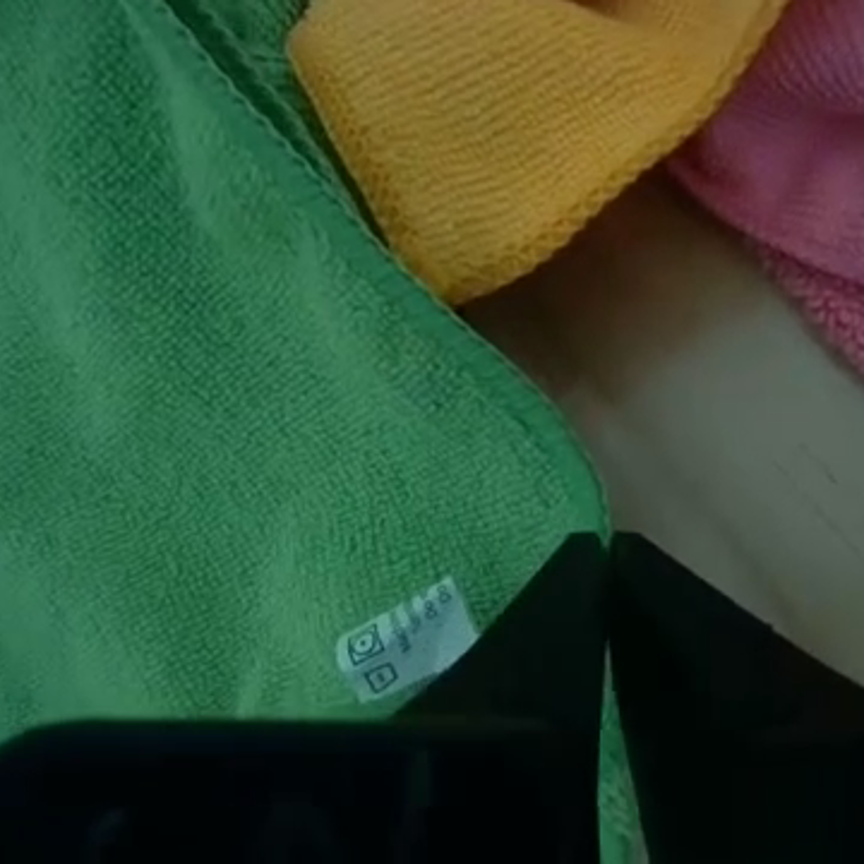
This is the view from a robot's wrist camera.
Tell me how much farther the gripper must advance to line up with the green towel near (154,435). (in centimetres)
4.1 centimetres.
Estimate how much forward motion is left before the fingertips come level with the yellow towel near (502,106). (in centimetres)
3.1 centimetres.
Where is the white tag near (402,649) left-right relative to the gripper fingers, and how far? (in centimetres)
Left: 3.3 centimetres.
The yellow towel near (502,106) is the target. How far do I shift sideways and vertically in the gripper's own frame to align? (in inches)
Left: 0.7 inches, up: 2.5 inches.
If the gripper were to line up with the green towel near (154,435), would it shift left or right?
Left.
